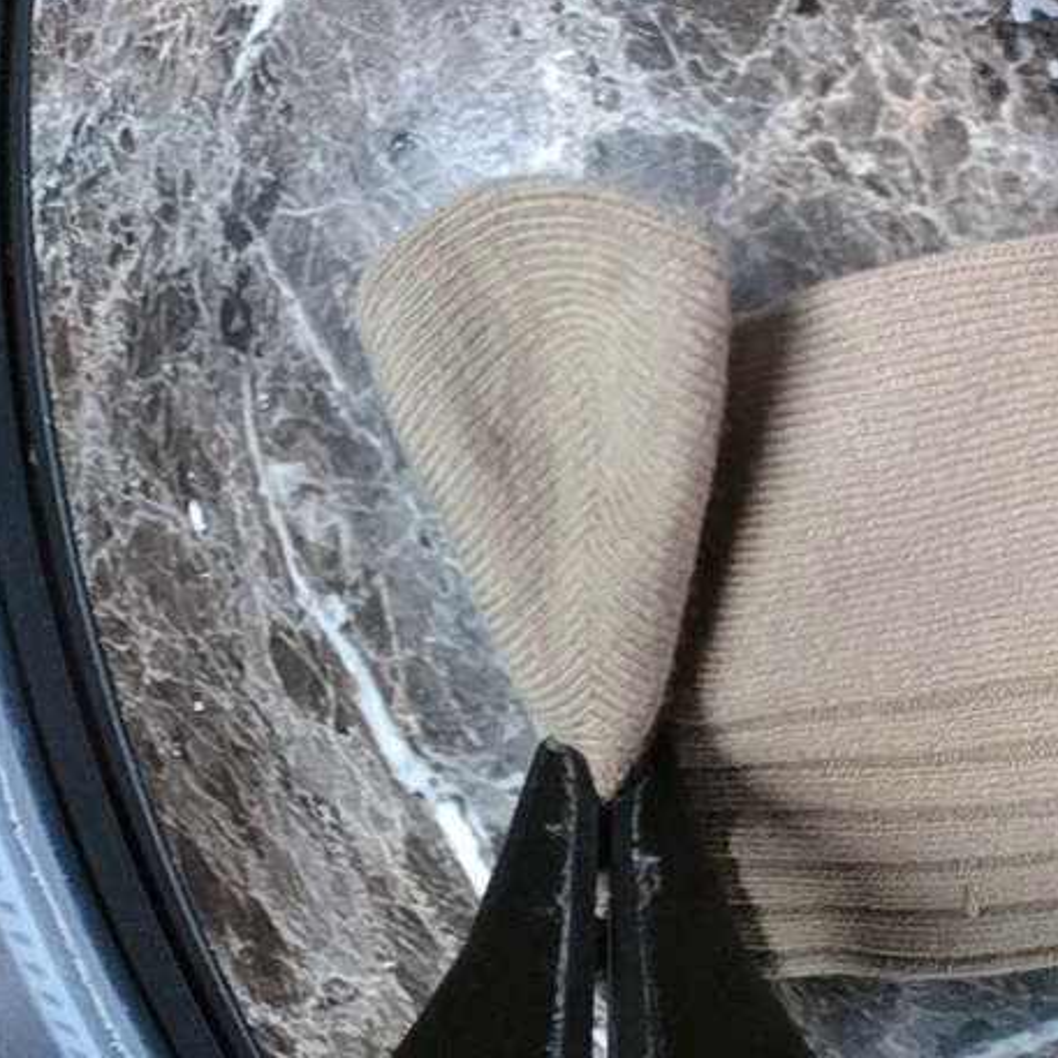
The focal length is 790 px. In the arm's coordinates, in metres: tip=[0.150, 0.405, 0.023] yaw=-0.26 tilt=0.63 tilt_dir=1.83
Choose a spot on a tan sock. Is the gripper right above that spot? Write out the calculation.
Tan sock: at (1019, 693)
Going straight down, the gripper lands at: (647, 744)
Error right in the image ≈ 0.041 m
Error up in the image ≈ 0.013 m
Image right, in the arm's axes = (cos(yaw), sin(yaw)) = (cos(-0.26), sin(-0.26)) = (0.966, -0.257)
Image up, in the arm's axes = (-sin(yaw), cos(yaw)) = (0.257, 0.966)
Move = error right × image right + error up × image up = 0.041 × (0.966, -0.257) + 0.013 × (0.257, 0.966) = (0.043, 0.002) m
New position = tip + move = (0.150, 0.405) + (0.043, 0.002) = (0.193, 0.407) m
Length of the move = √(0.043² + 0.002²) = 0.043 m
Lined up (within 0.02 m)? 0.043 ≥ 0.02, so no
